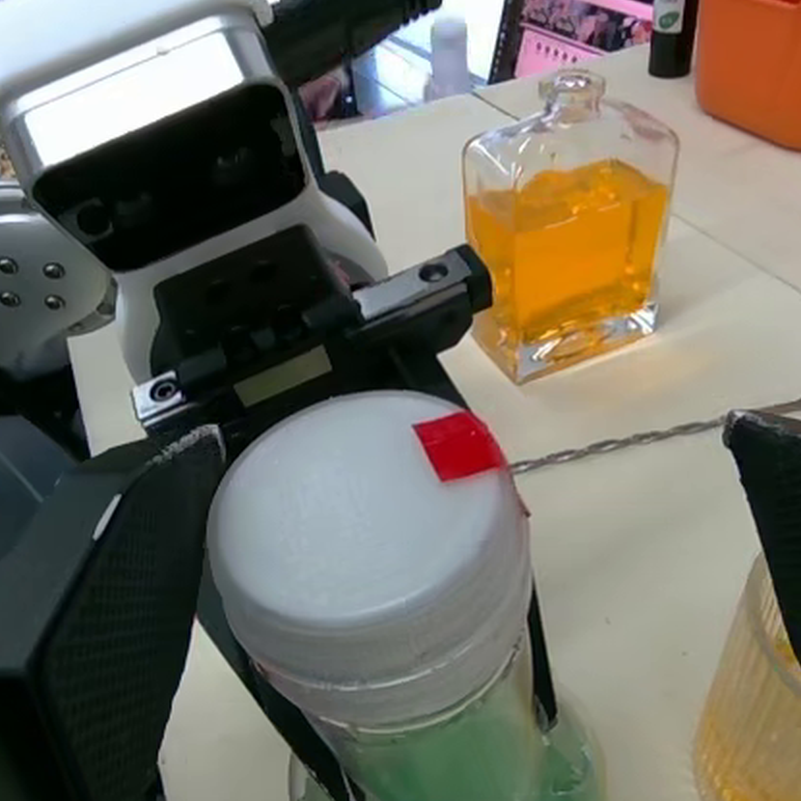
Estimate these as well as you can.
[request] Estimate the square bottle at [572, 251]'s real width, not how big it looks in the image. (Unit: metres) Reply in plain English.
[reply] The square bottle at [572, 251] has a width of 0.099 metres.
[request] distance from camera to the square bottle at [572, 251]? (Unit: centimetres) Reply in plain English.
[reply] The square bottle at [572, 251] has a depth from the camera of 35.6 centimetres.
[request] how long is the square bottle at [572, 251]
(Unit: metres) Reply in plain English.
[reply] The longest measurement of the square bottle at [572, 251] is around 0.142 metres.
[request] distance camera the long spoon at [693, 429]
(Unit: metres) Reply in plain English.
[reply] The long spoon at [693, 429] is at a depth of 0.357 metres.
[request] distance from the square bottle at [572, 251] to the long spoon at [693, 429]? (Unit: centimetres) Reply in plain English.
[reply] distance from the square bottle at [572, 251] to the long spoon at [693, 429] is roughly 10.1 centimetres
